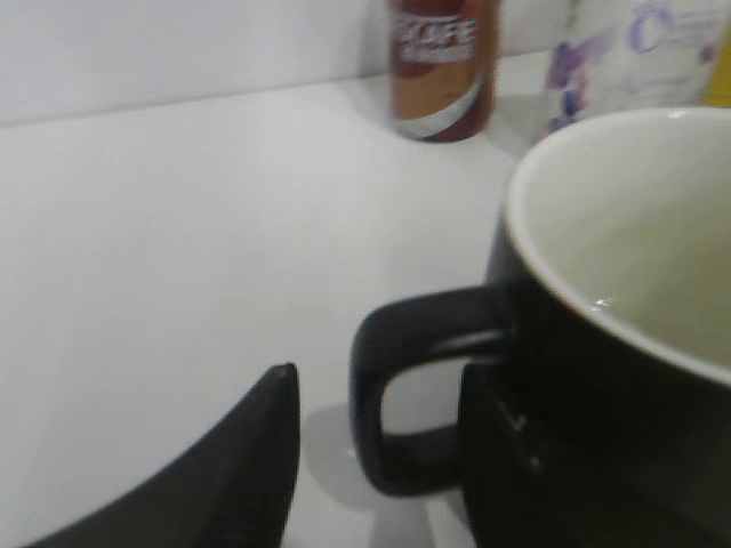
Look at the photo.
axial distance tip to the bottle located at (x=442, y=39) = 7 inches
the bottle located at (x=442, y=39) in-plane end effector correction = right by 1 inch, then up by 3 inches
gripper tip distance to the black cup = 2 inches
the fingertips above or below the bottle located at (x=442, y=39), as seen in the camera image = below
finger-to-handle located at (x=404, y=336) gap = 1 inch
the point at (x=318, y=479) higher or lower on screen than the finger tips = lower
